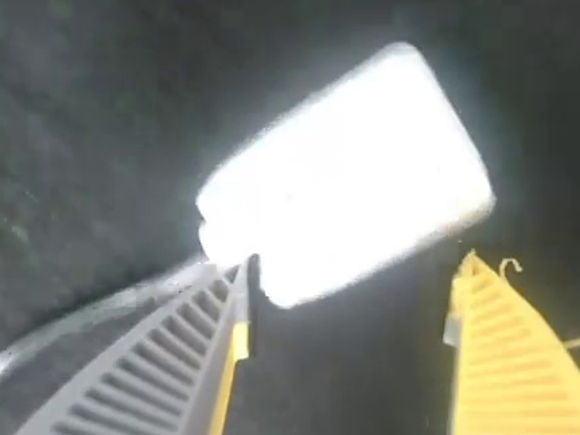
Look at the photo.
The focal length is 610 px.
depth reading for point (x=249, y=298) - 120mm
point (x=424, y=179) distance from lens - 123mm
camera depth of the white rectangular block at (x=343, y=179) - 125mm
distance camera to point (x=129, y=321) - 152mm
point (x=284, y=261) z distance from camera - 134mm
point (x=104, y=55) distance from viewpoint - 126mm
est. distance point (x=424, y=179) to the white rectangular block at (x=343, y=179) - 16mm
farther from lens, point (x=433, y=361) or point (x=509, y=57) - point (x=433, y=361)
